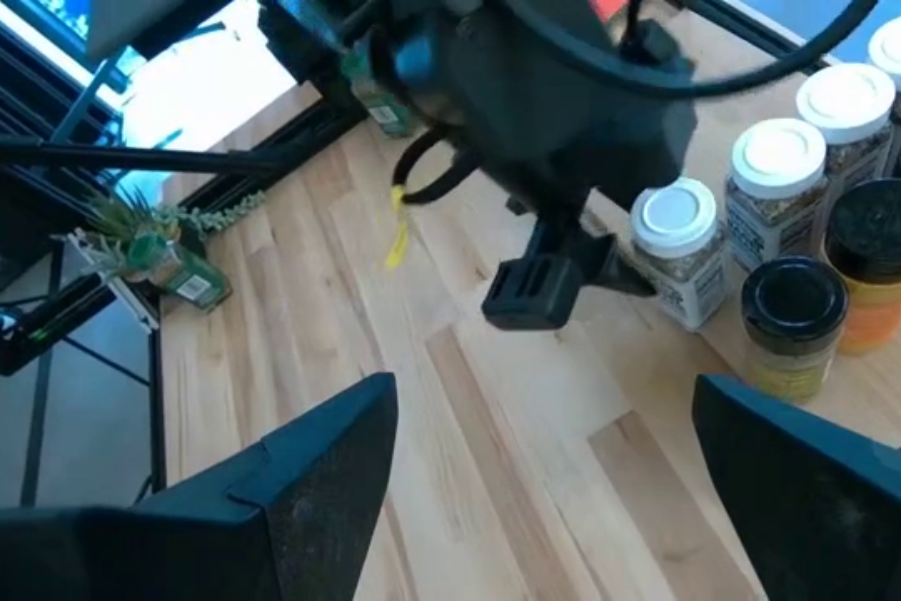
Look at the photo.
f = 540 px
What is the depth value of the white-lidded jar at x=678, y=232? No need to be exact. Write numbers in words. Eleven inches.
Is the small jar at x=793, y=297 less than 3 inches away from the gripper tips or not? No.
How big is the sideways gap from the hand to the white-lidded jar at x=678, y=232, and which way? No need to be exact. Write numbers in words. Three inches to the right.
